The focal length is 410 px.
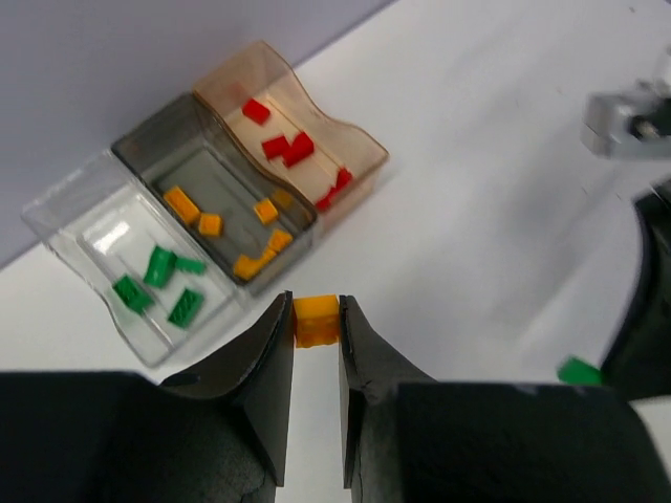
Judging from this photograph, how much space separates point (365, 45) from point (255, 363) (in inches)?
17.53

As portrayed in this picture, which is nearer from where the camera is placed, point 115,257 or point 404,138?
point 115,257

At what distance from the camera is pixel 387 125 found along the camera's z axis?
419 mm

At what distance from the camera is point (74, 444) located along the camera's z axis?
3.1 cm

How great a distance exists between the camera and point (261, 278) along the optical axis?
0.317 meters

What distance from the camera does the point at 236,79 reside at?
37.5 centimetres

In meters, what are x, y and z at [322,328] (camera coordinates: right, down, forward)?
(-0.003, 0.019, 0.107)

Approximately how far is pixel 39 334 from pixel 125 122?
0.191m

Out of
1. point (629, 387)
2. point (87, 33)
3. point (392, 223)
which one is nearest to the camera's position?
point (629, 387)

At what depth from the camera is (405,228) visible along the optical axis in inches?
15.19

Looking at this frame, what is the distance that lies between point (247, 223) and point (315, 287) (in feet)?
0.281

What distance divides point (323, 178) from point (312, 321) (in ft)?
0.971

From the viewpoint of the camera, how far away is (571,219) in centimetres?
39.9

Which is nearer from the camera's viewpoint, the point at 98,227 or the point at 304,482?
the point at 304,482

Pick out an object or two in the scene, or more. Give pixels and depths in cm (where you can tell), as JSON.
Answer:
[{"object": "orange-tinted box", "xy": [356, 141], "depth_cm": 35.4}, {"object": "clear box", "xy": [64, 225]}, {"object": "smoky grey box", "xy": [158, 131], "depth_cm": 34.7}, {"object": "orange-yellow lego", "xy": [316, 320], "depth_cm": 11.4}]

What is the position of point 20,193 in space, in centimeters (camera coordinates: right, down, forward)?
(-24.0, -4.7, 31.1)

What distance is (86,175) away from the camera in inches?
12.94

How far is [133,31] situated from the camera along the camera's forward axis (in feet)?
0.910
